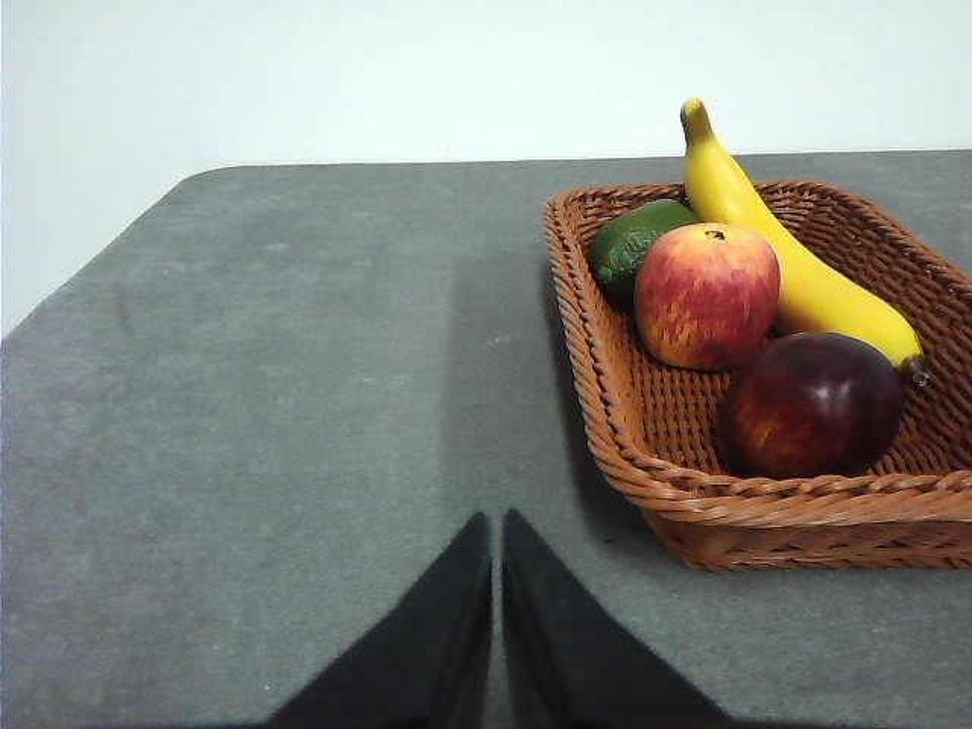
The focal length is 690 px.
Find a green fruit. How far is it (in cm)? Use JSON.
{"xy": [623, 242], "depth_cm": 38.5}
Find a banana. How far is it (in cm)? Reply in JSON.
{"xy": [822, 299], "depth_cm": 34.2}
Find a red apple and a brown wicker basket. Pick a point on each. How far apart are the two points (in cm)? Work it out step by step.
Red apple: at (706, 284), depth ≈ 31.8 cm
Brown wicker basket: at (902, 512), depth ≈ 20.5 cm
Gap across the image ≈ 8.4 cm
Depth gap = 31.8 - 20.5 = 11.3 cm
Distance = √(gap across the image² + depth gap²) = √(8.4² + 11.3²) = 14.1 cm
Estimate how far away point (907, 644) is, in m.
0.23
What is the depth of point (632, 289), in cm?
38.2
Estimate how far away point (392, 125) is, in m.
0.68
